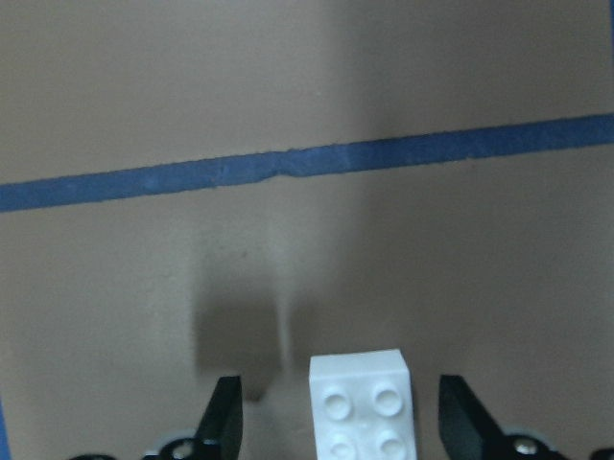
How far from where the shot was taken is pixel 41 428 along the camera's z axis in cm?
17.3

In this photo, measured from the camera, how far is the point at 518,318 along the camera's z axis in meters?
0.16

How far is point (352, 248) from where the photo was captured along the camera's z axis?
164mm

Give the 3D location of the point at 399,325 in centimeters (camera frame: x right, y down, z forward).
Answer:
(3.4, 3.5, 16.6)

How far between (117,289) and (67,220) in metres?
0.03

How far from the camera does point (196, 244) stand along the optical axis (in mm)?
166

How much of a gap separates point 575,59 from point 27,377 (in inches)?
9.24

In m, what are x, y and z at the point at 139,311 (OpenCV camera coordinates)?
(-0.064, 0.030, 0.169)

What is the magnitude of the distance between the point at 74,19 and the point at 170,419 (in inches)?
6.05

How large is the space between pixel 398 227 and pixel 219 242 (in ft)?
0.22

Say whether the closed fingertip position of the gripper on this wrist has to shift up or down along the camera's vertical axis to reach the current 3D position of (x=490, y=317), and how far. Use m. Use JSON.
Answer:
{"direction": "up", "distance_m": 0.026}

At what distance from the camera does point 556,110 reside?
15.7 cm

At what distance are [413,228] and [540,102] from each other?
0.205 ft

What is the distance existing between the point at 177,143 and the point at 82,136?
0.04m

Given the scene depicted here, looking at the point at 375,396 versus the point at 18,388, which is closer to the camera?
the point at 375,396

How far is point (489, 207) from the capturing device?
0.16 metres

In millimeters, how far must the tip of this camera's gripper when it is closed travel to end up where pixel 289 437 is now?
31

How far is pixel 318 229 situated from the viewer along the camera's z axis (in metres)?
0.16

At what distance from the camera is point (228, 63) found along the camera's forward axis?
0.16 meters

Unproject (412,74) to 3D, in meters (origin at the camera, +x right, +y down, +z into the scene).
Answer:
(0.036, -0.056, 0.158)

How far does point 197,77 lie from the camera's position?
0.528 ft

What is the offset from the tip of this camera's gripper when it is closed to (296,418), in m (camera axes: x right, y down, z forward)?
(-0.017, 0.014, 0.010)

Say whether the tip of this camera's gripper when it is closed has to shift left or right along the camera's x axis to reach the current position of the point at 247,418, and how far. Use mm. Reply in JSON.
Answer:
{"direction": "left", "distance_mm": 36}
